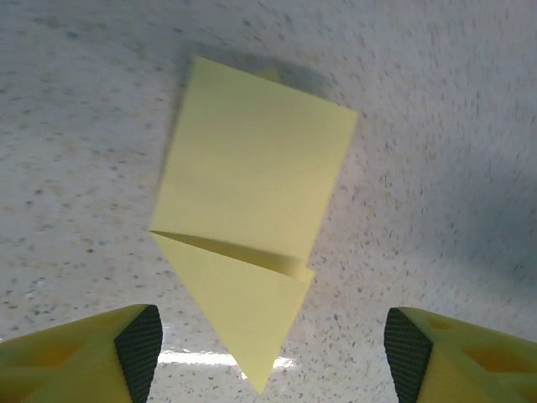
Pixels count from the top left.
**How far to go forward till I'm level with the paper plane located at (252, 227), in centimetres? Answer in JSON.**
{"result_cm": 9.5}

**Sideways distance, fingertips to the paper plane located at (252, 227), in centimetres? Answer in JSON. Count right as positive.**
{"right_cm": -1.2}

